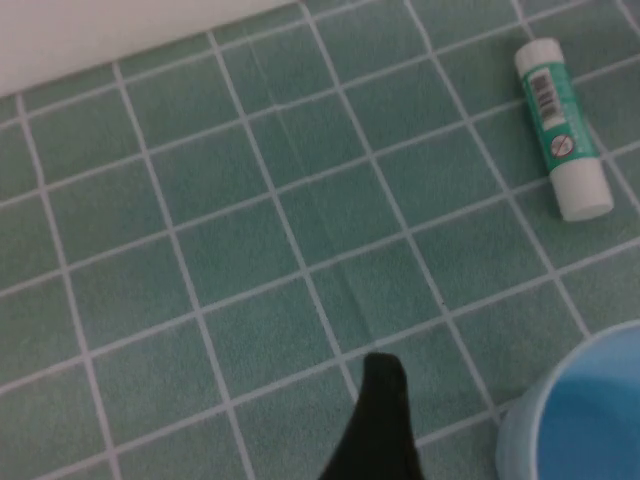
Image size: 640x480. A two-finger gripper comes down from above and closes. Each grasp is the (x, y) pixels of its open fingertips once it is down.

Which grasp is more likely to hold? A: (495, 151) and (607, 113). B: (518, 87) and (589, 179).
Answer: A

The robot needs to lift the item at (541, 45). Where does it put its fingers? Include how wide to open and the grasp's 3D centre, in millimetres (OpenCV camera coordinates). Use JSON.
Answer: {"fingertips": [[508, 140], [599, 129]], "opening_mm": 44, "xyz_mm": [113, -54, 297]}

